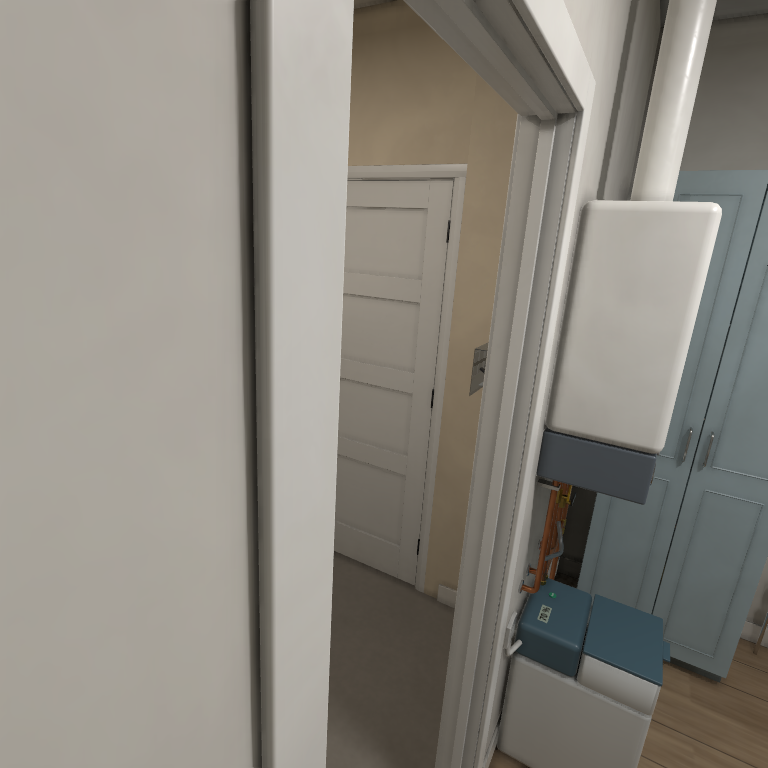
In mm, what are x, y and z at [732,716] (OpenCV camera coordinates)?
(1395, 1331, 1910)

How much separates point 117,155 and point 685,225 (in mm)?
1187

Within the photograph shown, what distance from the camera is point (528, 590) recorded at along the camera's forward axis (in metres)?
1.51

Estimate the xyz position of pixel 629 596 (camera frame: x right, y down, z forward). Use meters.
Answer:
(1.084, 0.939, 2.107)

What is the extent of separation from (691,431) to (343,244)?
1.94 m

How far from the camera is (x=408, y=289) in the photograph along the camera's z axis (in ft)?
7.08

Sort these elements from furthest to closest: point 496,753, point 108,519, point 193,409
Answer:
point 496,753 > point 193,409 > point 108,519

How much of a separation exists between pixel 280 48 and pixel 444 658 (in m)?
2.33

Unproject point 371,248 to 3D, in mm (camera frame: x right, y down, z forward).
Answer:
(-58, -631, 2220)

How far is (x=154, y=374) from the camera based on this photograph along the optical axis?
0.758 ft

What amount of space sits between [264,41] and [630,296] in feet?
3.65

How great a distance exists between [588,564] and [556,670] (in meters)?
0.75

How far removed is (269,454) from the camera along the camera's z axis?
11.73 inches

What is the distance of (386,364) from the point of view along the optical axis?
2.32 metres

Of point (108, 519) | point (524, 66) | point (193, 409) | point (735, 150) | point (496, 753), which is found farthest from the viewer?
point (735, 150)

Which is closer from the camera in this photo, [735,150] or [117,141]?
[117,141]

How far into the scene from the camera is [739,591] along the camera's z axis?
1887 mm

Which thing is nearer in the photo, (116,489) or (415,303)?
(116,489)

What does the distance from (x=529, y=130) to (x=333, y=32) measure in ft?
2.71

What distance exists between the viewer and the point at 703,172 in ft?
5.43

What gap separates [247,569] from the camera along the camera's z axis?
32.2 cm

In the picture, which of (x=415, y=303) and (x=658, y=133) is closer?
(x=658, y=133)

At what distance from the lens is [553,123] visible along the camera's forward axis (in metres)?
0.93
